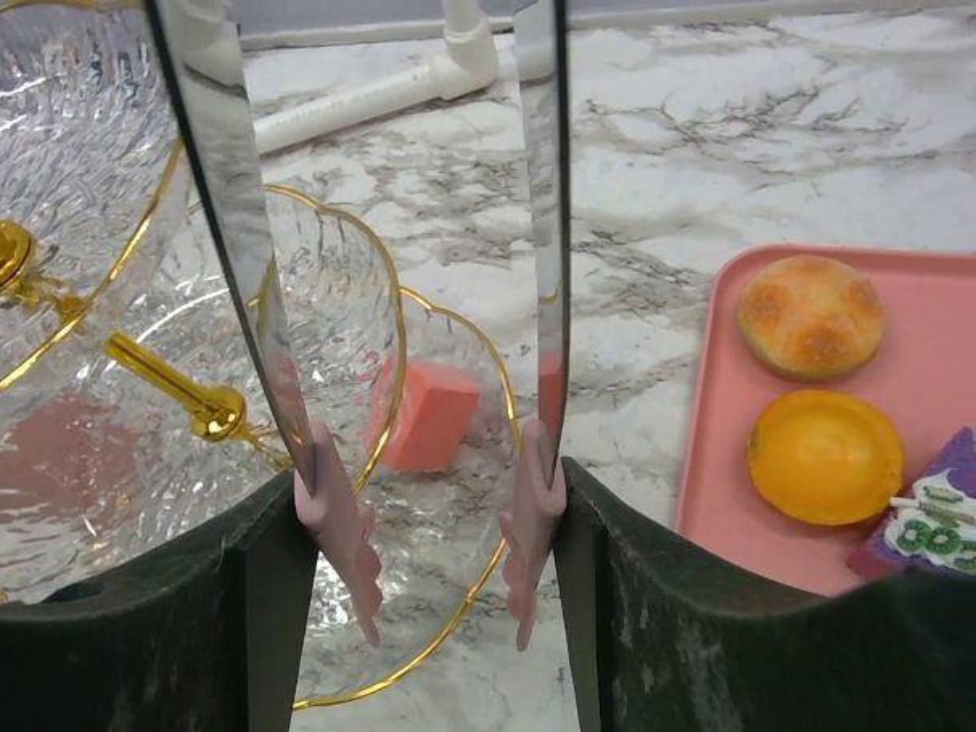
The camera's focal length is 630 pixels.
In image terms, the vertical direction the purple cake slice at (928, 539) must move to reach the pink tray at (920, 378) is up.
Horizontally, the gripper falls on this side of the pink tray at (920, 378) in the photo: left
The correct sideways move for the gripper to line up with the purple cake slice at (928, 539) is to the right.
